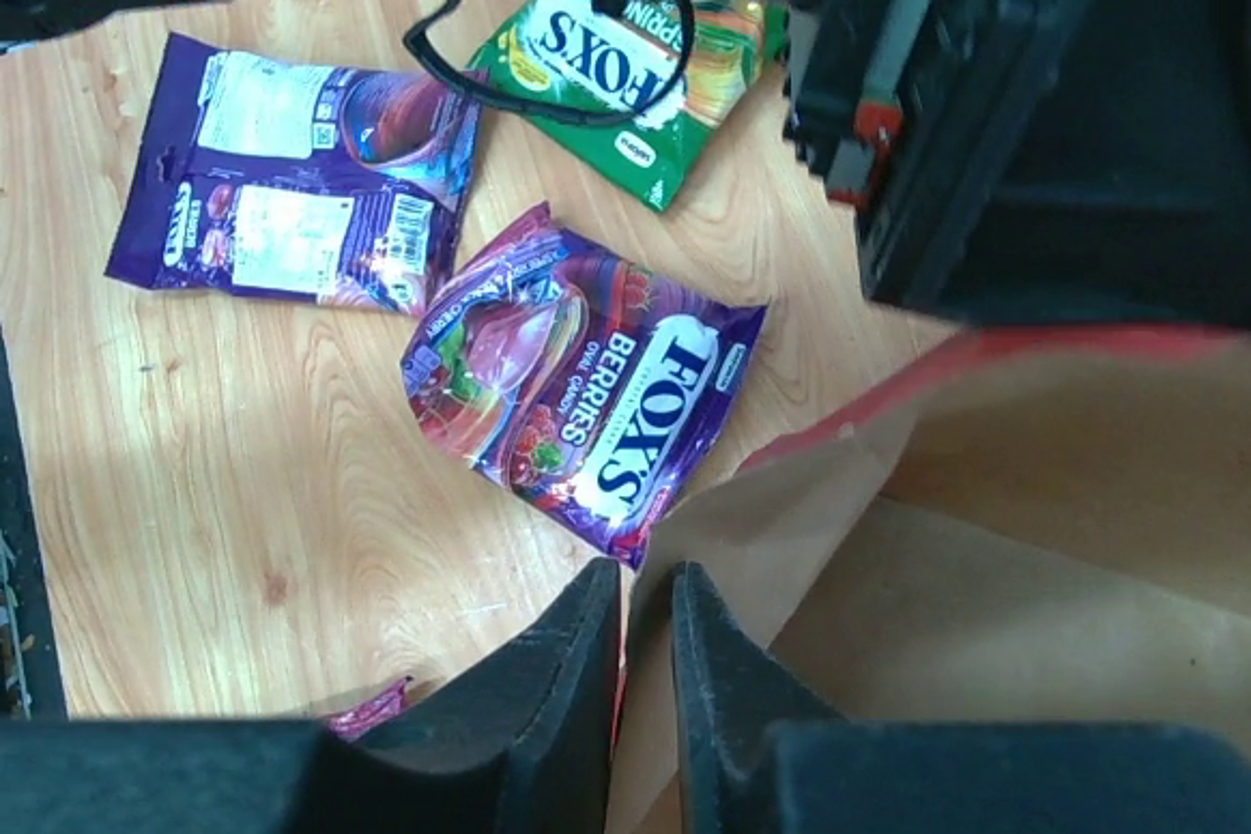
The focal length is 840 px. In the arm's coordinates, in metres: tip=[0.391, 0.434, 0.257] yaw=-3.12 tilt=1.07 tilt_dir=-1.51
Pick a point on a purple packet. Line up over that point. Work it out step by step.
Purple packet: pixel (289, 181)
Going straight down, the gripper lands at: (705, 621)
Gap right in the picture ≈ -0.205 m
Gap up in the picture ≈ 0.215 m
Picture right, in the arm's axes = (cos(yaw), sin(yaw)) = (cos(-3.12), sin(-3.12)) = (-1.000, -0.022)
Picture up, in the arm's axes = (-sin(yaw), cos(yaw)) = (0.022, -1.000)
Move = gap right × picture right + gap up × picture up = -0.205 × (-1.000, -0.022) + 0.215 × (0.022, -1.000) = (0.210, -0.210) m
Target = tip + move = (0.391, 0.434) + (0.210, -0.210) = (0.601, 0.224) m
Length of the move = √(0.210² + (-0.210)²) = 0.297 m
Lined up before the move (within 0.02 m)? 0.297 ≥ 0.02, so no
